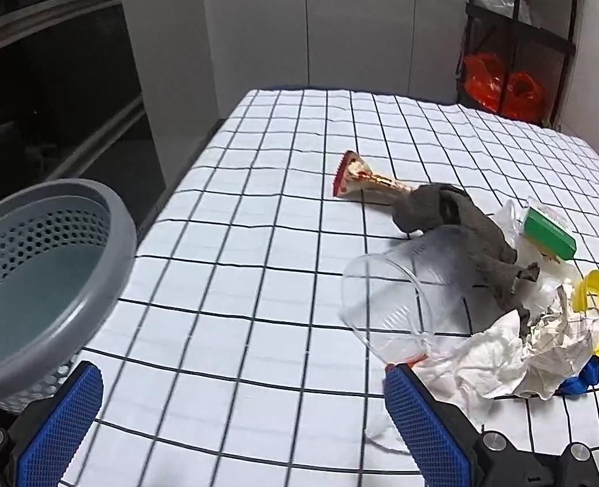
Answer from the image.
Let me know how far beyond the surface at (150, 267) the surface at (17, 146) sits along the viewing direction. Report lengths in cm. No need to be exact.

13

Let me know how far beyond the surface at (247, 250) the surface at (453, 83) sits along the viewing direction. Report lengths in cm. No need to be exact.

78

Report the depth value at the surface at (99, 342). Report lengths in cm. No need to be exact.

21

